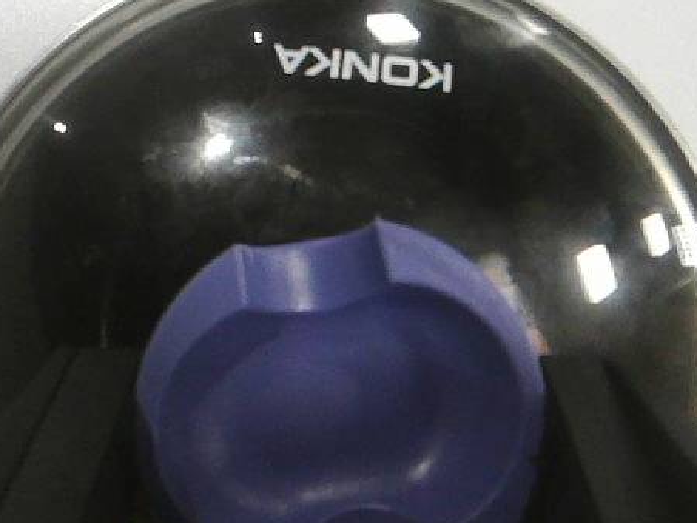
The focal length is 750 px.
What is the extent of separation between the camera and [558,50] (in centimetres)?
16.2

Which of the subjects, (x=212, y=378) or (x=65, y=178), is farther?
(x=65, y=178)

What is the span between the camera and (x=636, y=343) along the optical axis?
0.518 ft

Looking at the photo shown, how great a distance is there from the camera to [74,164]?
161 mm

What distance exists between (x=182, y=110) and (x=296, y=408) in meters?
0.085

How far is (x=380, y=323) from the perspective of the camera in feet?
0.305

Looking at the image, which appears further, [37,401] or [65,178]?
[65,178]

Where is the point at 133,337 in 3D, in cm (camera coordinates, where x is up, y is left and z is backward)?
(-1.6, 4.5, -16.0)

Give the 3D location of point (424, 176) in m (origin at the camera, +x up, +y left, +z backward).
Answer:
(0.018, -0.016, -0.155)

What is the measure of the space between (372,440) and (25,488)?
0.133ft

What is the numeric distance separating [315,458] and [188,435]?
1.6cm

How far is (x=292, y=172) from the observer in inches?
6.10

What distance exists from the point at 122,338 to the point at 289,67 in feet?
0.220

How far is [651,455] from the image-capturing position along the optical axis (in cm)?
9.0

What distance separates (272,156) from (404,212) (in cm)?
3.0

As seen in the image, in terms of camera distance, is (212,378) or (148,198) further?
(148,198)

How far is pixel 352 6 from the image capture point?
0.526 ft

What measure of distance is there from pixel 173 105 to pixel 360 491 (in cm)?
9.5

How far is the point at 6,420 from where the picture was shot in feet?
0.289

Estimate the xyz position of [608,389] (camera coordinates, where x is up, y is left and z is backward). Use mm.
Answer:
(-17, -34, -101)

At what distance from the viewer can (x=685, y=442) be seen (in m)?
0.086
